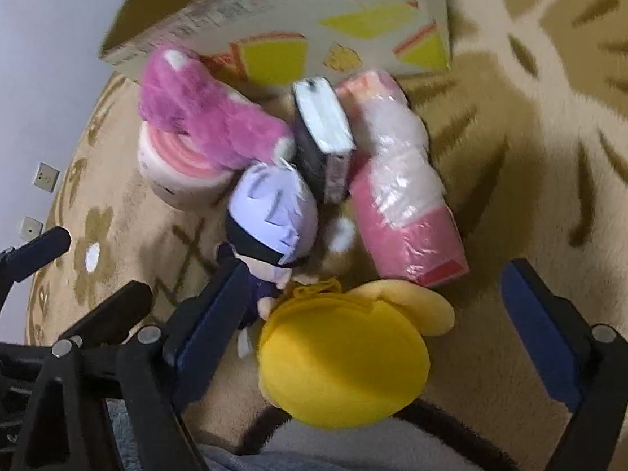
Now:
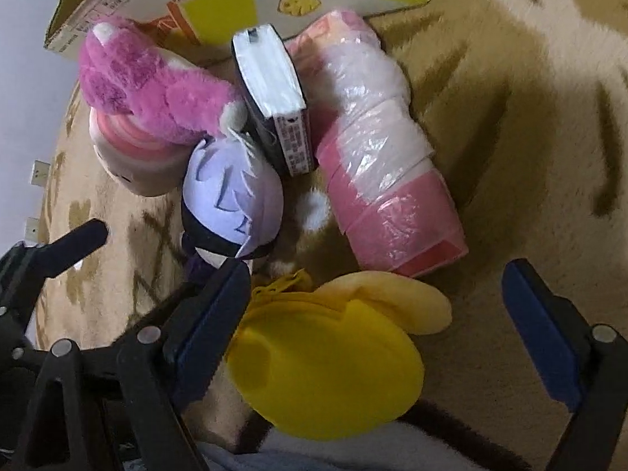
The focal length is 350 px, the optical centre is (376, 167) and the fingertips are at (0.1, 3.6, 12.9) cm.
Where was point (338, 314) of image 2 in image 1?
[367, 310]
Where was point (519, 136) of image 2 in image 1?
[514, 182]
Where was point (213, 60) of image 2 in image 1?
[258, 97]
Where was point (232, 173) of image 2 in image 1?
[283, 195]
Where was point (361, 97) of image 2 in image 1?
[392, 144]
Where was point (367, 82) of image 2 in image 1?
[397, 133]
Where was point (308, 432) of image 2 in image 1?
[324, 421]
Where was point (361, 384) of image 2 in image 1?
[379, 370]
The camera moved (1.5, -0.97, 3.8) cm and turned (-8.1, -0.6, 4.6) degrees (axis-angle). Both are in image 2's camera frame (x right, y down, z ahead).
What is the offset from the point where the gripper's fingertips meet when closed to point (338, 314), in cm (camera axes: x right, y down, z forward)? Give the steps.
In image 1: (367, 310)
Lens distortion: small
Corrected for the turn = (367, 310) rotated by (8.1, 0.6, -4.6) degrees = (380, 255)
Disparity in y = 255 - 314 = -59 px
Pixels from centre = 255 - 167 = 88 px
Depth = (focal length × move down - pixels from centre × move ahead) / disparity = (350 × (-0.97) - 88 × 3.8) / (-59) = (-339.5 - 334.4) / (-59) = -673.9 / (-59) = 11.4 cm
Right of the camera ≈ -1.3 cm
Down from the camera ≈ 5.2 cm
From the fingertips = (right, down, depth) - fingertips = (-1.3, 5.2, 11.4) - (0.1, 3.6, 12.9) = (-1.4, 1.6, -1.5) cm
Is that point where the fingertips would close? maybe
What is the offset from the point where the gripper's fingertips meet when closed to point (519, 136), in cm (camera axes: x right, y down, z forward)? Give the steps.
In image 1: (514, 182)
Lens distortion: too large to triangulate
Depth ≈ 14.3 cm
Right of the camera ≈ 6.2 cm
Down from the camera ≈ -1.4 cm
From the fingertips = (right, down, depth) - fingertips = (6.2, -1.4, 14.3) - (0.1, 3.6, 12.9) = (6.1, -5.0, 1.4) cm
Is that point where the fingertips would close? no
